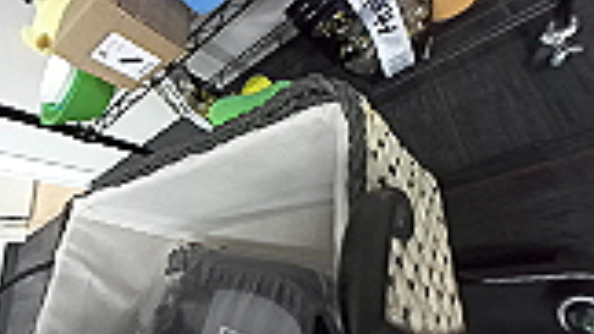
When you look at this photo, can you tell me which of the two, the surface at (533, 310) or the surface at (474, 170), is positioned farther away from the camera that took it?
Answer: The surface at (474, 170).
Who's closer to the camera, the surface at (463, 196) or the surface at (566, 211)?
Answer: The surface at (566, 211).
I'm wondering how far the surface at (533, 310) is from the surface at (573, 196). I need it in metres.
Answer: Around 0.219m.
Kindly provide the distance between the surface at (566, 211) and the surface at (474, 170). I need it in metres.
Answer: Around 0.164m.
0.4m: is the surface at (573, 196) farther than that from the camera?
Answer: Yep.
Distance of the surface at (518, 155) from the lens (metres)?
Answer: Around 0.633m.
